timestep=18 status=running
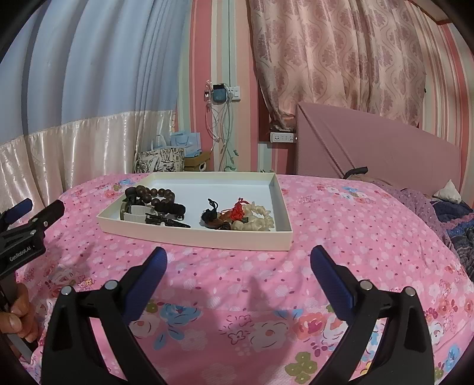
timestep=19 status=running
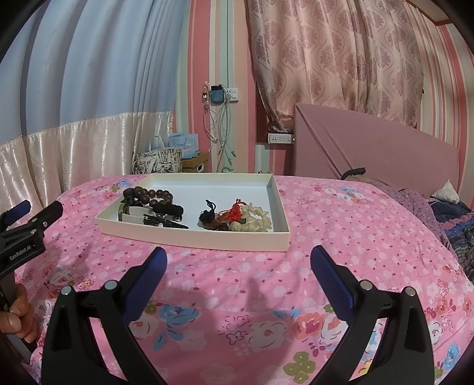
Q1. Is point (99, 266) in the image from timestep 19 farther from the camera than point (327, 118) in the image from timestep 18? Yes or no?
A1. No

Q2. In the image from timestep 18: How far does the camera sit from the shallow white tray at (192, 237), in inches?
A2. Approx. 9.5 in

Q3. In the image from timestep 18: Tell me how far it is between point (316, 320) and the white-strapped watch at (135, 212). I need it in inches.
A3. Approx. 12.5 in

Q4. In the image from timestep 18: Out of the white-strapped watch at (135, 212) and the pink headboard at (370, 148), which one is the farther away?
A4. The pink headboard

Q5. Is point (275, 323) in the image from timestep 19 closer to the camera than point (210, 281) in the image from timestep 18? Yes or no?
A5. Yes

